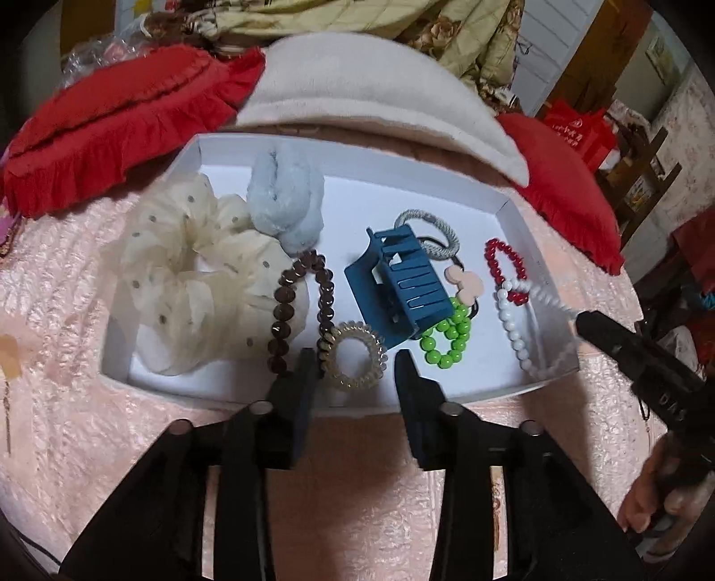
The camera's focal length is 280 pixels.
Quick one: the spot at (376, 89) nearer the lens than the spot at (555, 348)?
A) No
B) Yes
A
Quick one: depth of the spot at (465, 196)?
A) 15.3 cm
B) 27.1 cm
B
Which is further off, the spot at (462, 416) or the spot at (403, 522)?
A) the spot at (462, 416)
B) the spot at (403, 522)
B
